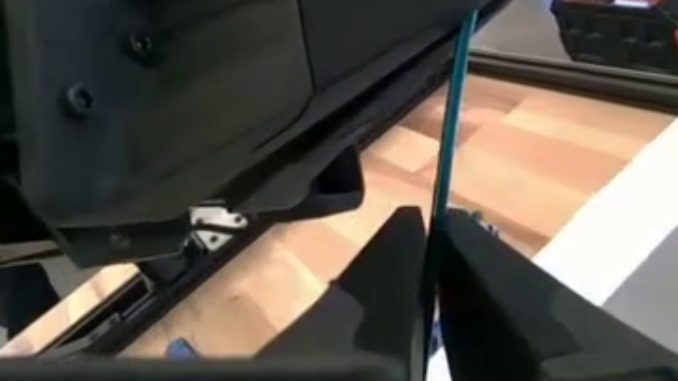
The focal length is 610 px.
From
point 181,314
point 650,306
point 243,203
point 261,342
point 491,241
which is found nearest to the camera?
point 491,241

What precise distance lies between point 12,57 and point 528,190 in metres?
0.421

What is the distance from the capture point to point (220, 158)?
10.4 centimetres

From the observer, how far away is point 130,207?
0.103 metres

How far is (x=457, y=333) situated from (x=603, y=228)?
317mm

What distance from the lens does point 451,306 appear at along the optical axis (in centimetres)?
8.8

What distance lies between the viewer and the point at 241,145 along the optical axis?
4.07 inches

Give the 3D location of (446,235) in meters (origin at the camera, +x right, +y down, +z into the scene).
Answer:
(0.016, 0.007, 0.093)

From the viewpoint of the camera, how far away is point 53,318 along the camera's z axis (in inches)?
27.64

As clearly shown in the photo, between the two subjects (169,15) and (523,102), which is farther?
(523,102)

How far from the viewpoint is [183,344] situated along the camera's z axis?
0.545 m

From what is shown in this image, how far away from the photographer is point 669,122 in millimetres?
440

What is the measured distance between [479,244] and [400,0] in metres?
0.042

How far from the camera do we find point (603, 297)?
35.8cm

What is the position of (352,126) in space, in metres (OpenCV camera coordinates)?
(0.003, -0.013, 0.121)

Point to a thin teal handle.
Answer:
(451,117)

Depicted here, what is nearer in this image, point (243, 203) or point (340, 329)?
point (340, 329)

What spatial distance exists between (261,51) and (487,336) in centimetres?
5.9
